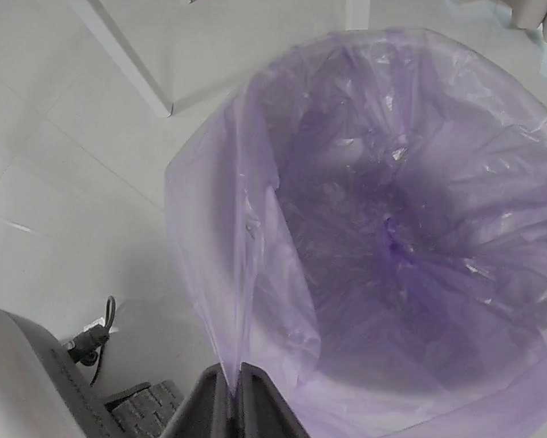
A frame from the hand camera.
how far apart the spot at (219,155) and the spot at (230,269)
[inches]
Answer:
2.2 inches
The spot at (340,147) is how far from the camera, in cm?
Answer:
24.7 centimeters
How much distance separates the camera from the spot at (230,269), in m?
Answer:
0.119 meters
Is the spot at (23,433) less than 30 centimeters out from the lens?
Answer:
yes
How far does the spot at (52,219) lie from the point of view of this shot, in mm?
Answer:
465 millimeters
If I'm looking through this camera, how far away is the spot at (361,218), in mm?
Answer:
289 millimeters
